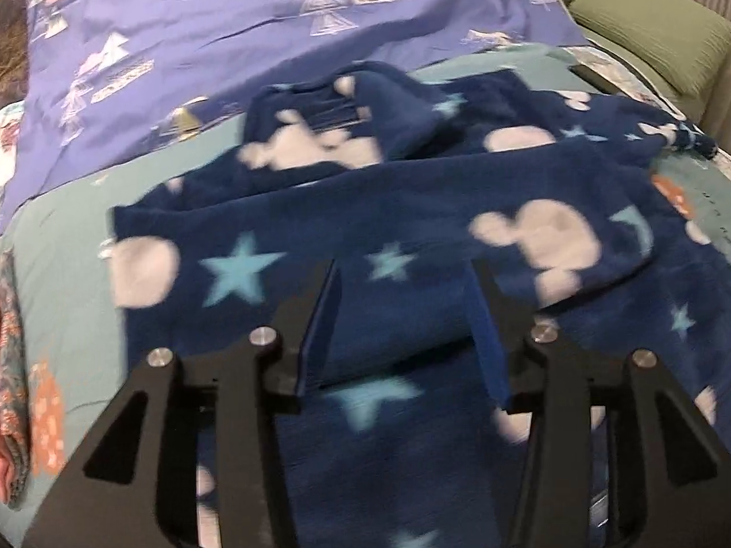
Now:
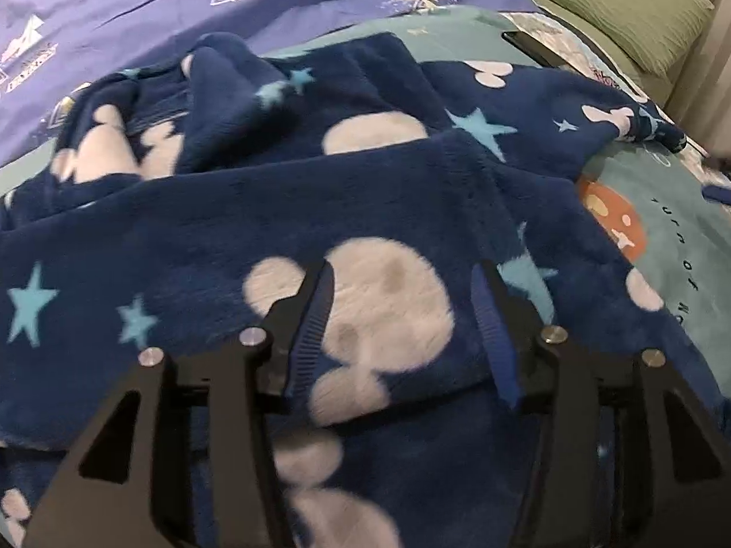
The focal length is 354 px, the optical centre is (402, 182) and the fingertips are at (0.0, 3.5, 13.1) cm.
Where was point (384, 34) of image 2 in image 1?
[507, 69]
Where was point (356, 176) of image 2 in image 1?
[524, 163]
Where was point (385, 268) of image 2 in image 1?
[555, 217]
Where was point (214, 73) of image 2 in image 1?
[387, 91]
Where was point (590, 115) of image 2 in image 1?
[646, 130]
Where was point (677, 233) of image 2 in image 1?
[715, 209]
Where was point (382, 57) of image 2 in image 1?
[512, 87]
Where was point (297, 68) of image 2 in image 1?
[449, 92]
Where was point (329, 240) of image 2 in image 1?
[518, 202]
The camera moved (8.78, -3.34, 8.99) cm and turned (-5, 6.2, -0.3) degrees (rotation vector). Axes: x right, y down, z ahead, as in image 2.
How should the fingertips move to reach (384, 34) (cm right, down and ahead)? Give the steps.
Match in image 1: (507, 69)
Lens distortion: too large to triangulate
Estimated depth ~ 26.4 cm
Right of the camera ~ -1.4 cm
Down from the camera ~ -11.8 cm
From the fingertips = (right, down, depth) - fingertips = (-1.4, -11.8, 26.4) - (0.0, 3.5, 13.1) = (-1.4, -15.3, 13.3) cm
Is that point where the fingertips would close? no
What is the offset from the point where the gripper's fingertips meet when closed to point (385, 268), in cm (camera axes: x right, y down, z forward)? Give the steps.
Match in image 1: (555, 217)
Lens distortion: too large to triangulate
Estimated depth ~ 14.9 cm
Right of the camera = (x - centre x) * depth / focal length = (385 - 402) * 14.9 / 354 = -0.7 cm
Down from the camera = (y - centre y) * depth / focal length = (268 - 182) * 14.9 / 354 = 3.6 cm
From the fingertips = (right, down, depth) - fingertips = (-0.7, 3.6, 14.9) - (0.0, 3.5, 13.1) = (-0.7, 0.1, 1.8) cm
Is that point where the fingertips would close? no
